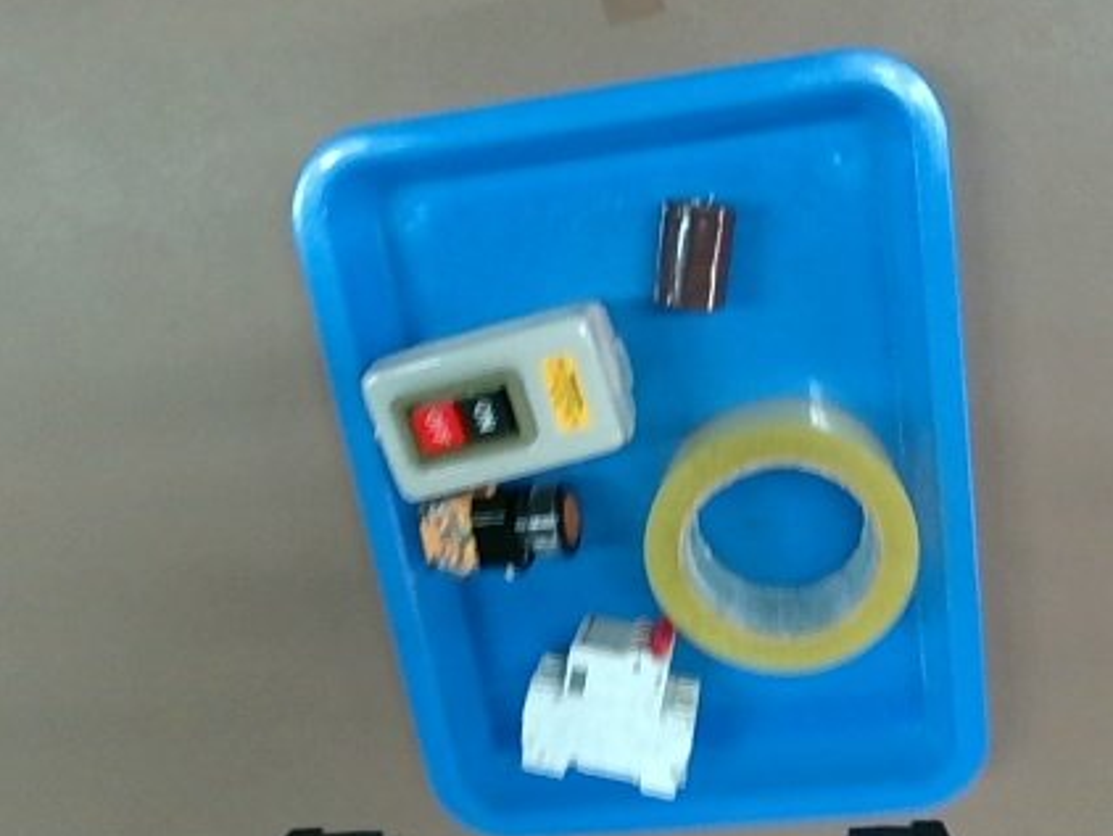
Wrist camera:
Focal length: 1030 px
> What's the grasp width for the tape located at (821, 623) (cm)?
About 11.0 cm
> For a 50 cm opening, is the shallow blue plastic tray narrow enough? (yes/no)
Yes
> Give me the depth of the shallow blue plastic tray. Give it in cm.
About 43.9 cm
